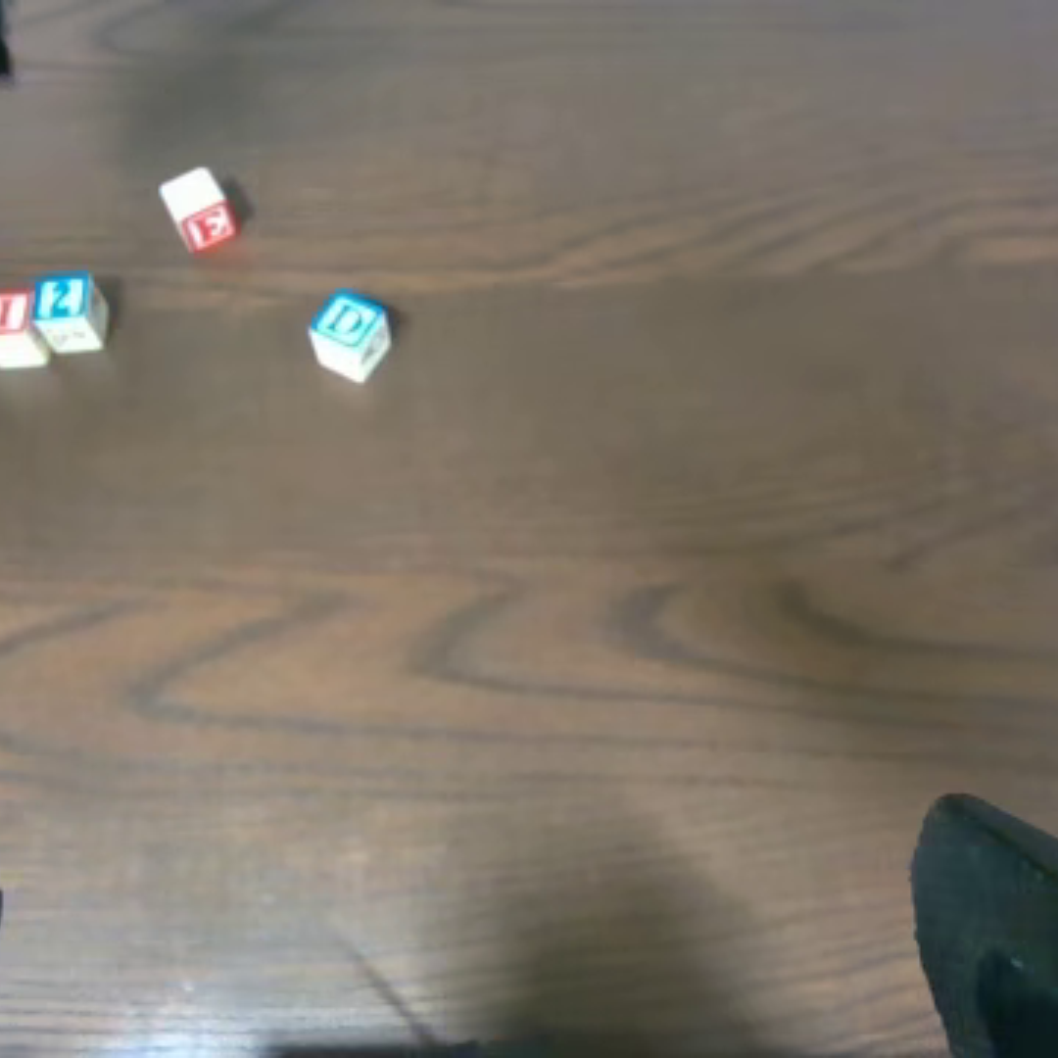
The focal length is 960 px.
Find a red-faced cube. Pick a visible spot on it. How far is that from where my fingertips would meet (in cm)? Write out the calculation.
Where the fingertips would meet: pixel (435, 874), depth ≈ 9.5 cm
Red-faced cube: pixel (189, 192), depth ≈ 54.1 cm
Forward = object depth - fingertip depth = 54.1 - 9.5 = 44.6 cm
Right of the fingertips ≈ -14.1 cm
Down from the fingertips ≈ -22.4 cm
Total distance = √(forward² + right² + down²) = √(44.6² + (-14.1)² + (-22.4)²) = 51.9 cm
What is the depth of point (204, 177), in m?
0.54
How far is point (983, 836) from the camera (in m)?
0.08
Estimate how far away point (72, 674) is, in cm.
45.7
